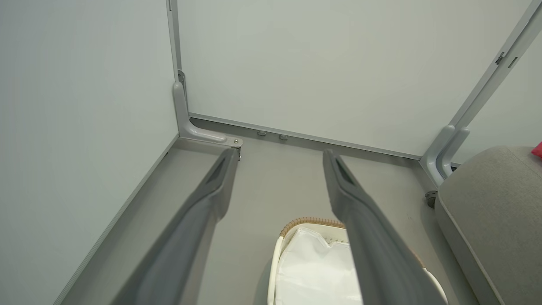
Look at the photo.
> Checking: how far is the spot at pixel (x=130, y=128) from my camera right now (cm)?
around 45.4 centimetres
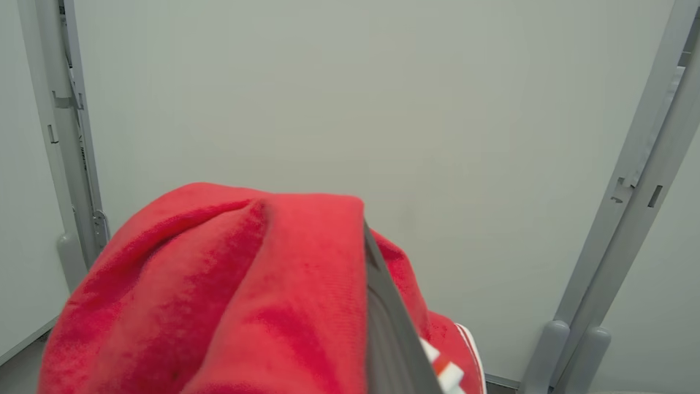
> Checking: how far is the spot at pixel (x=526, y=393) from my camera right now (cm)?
around 68.4 centimetres
